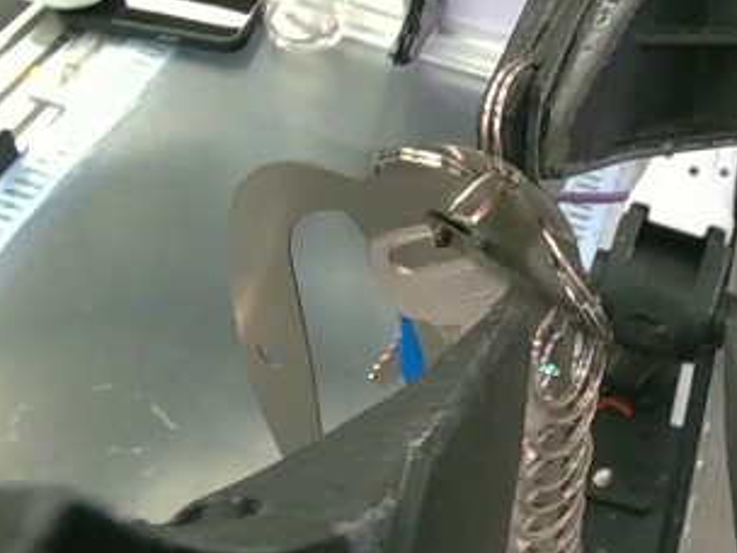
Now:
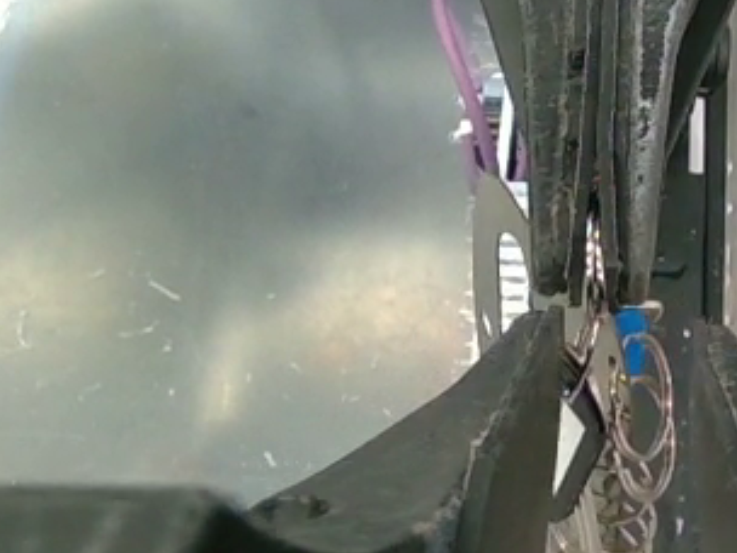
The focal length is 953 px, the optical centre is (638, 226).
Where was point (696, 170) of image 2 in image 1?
[677, 423]
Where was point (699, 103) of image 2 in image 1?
[690, 365]
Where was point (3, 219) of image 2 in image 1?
[33, 317]
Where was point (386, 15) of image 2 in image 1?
hidden
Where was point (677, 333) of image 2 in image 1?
out of view
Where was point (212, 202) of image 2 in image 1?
[231, 348]
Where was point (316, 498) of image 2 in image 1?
on the gripper
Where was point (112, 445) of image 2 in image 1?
out of view
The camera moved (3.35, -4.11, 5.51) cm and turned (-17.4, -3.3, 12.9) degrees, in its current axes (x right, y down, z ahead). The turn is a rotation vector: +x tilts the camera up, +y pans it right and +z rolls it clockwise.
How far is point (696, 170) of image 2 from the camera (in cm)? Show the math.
Same point in image 1: (677, 423)
Lens distortion: small
With the camera's turn undone = (677, 423) rotated by (17.4, 3.3, -12.9) degrees = (741, 113)
Shift in y = 113 − 170 = -57 px
Pixels from centre = 113 − 226 = -113 px
Depth = (focal length × move down − pixels from centre × move ahead) / shift = (953 × (-4.11) − (-113) × 5.51) / (-57) = (-3916.83 − (-622.63)) / (-57) = -3294.2 / (-57) = 57.8 cm
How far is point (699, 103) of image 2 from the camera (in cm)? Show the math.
Same point in image 1: (690, 365)
Lens distortion: small
With the camera's turn undone = (690, 365) rotated by (17.4, 3.3, -12.9) degrees = (743, 54)
Shift in y = 54 − 103 = -49 px
Pixels from centre = 54 − 226 = -172 px
Depth = (focal length × move down − pixels from centre × move ahead) / shift = (953 × (-4.11) − (-172) × 5.51) / (-49) = (-3916.83 − (-947.72)) / (-49) = -2969.11 / (-49) = 60.6 cm
